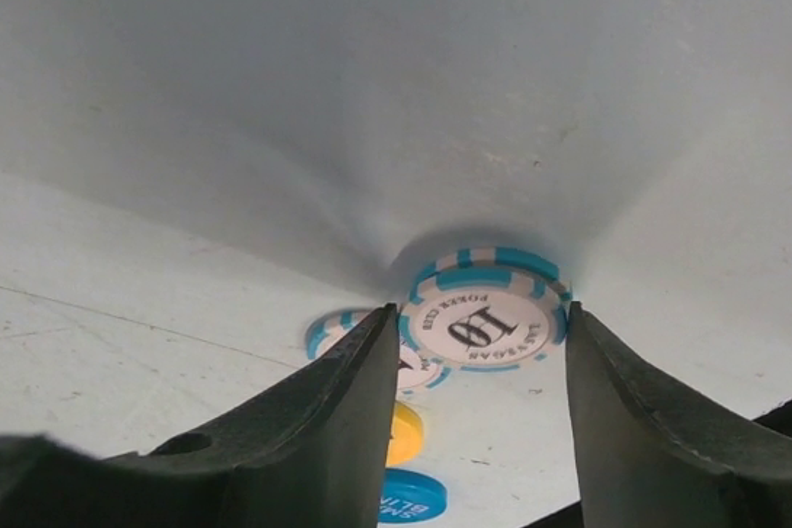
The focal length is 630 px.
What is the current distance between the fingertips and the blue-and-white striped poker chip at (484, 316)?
Estimated at 0.7 centimeters.
